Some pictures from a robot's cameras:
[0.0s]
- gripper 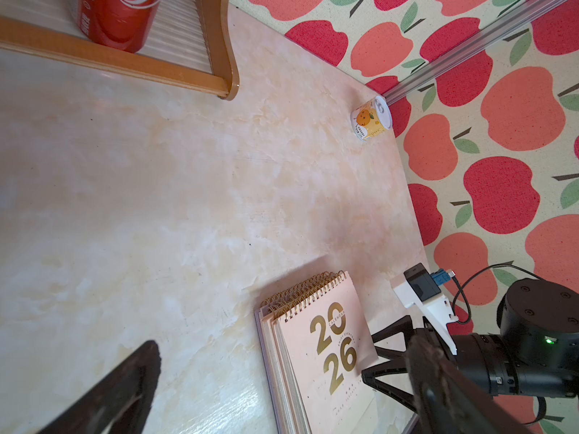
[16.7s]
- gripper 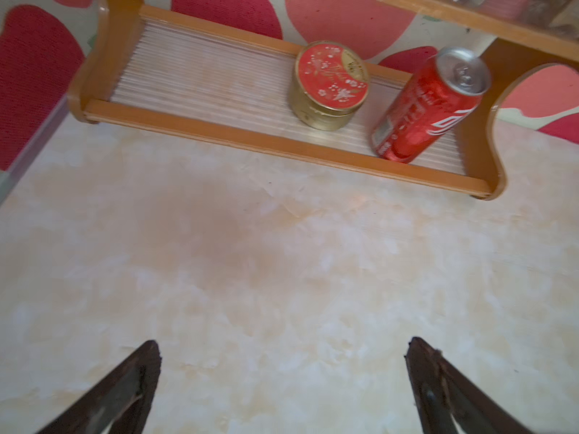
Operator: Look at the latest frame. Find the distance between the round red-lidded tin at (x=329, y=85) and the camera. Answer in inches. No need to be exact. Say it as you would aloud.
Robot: twelve inches
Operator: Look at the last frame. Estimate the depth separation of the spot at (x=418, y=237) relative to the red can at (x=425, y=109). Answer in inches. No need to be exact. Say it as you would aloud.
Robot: two inches
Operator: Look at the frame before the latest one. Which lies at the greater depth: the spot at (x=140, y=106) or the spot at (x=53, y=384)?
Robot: the spot at (x=140, y=106)
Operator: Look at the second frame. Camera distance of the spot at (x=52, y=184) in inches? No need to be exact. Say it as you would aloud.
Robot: nine inches
